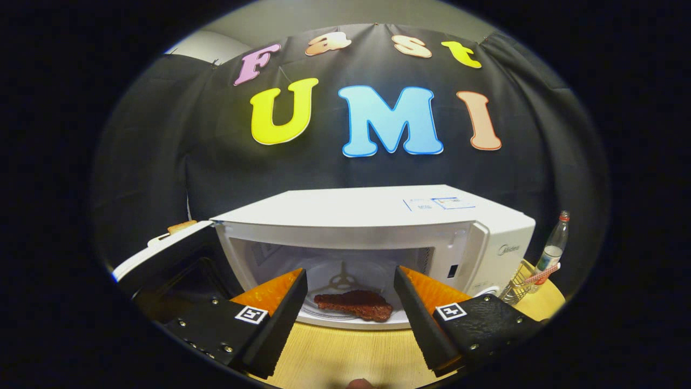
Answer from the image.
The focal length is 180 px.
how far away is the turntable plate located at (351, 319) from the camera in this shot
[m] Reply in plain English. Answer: Maybe 0.217 m.
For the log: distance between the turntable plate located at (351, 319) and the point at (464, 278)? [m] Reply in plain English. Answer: 0.186 m or so.
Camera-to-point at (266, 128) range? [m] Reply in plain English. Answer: Somewhere near 0.590 m.
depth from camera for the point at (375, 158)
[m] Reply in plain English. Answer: I'd say 0.574 m.
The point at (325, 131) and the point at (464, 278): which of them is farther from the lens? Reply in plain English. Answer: The point at (325, 131) is the farther one.
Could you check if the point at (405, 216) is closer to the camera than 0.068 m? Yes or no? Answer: No.
